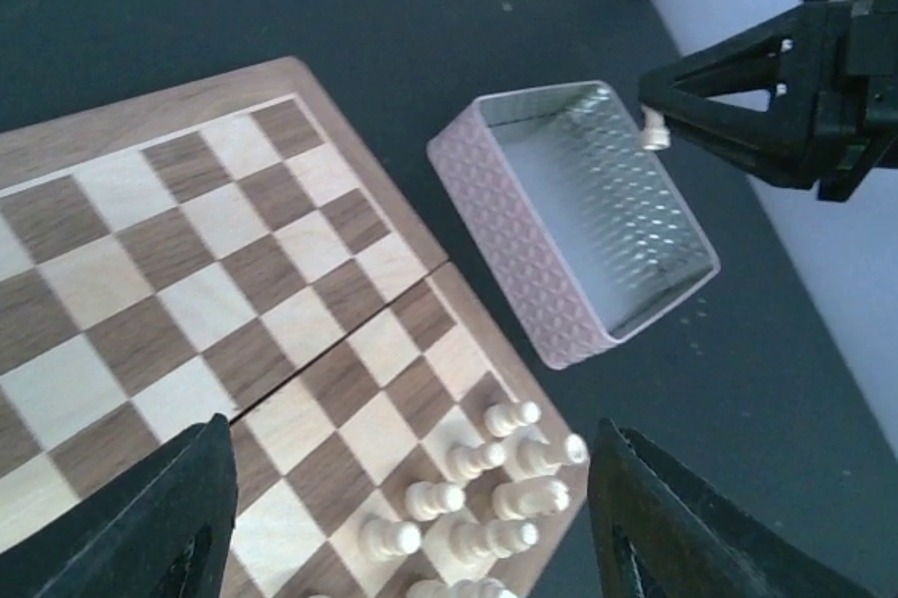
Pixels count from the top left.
Could you tell me how far to the left or right the board at [123, 271] is from the fingers? Round it.
12 centimeters left

Teleop check — nudging the hand 10 centimeters forward, would it still be short of the board at [123, 271]? Return a boolean.
True

Looking at the image, does the pawn at [506, 418] sit to the right of the end effector? Return a boolean.
True

Along the gripper's pointing direction, would the pink patterned tray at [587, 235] lie beyond a 50 centimeters advance? Return a boolean.
False

if the hand moves 9 centimeters straight ahead, does it still fall short of the pawn at [506, 418]
Return a boolean.
True

What's the lateral misalignment of the pink patterned tray relative to the jaws? Round it.
13 centimeters right

